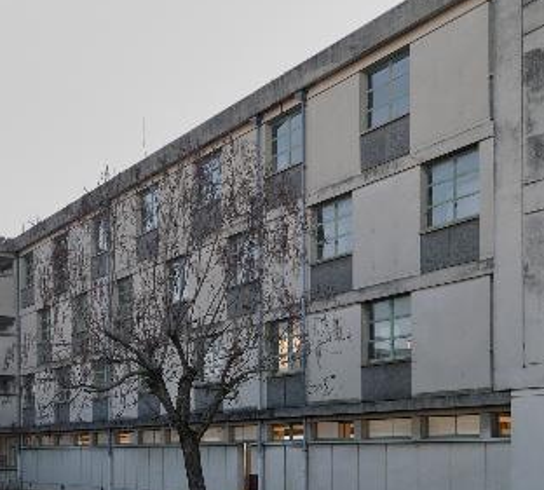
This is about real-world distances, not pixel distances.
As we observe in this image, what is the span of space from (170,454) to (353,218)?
12.7m

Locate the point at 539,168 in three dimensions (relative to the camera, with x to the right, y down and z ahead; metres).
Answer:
(4.53, -1.31, 20.14)

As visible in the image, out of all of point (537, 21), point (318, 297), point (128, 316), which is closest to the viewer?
point (537, 21)

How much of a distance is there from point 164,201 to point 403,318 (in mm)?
5965

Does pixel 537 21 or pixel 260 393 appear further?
pixel 260 393

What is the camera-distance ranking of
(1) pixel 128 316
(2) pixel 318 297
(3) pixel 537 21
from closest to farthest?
1. (3) pixel 537 21
2. (1) pixel 128 316
3. (2) pixel 318 297

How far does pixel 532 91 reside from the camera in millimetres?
20376

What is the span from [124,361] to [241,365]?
2.65m

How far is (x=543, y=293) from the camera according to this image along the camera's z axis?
19895mm

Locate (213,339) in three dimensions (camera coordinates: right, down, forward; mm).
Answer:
(-1217, 1948, 24365)

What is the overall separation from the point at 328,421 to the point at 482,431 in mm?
5753

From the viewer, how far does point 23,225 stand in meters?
47.9

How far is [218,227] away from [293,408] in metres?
7.05

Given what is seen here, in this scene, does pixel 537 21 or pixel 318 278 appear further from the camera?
pixel 318 278

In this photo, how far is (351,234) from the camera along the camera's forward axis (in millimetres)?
28674

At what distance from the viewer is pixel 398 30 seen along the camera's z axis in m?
26.5

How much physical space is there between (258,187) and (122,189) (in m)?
4.18

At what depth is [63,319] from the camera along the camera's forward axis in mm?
45303

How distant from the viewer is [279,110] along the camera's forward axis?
31.8 meters

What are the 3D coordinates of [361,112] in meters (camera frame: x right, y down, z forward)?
(2.17, -3.21, 28.52)

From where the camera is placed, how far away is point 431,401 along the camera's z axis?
82.4 feet

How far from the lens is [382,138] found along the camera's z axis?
90.5 feet

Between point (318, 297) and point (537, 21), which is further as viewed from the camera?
point (318, 297)
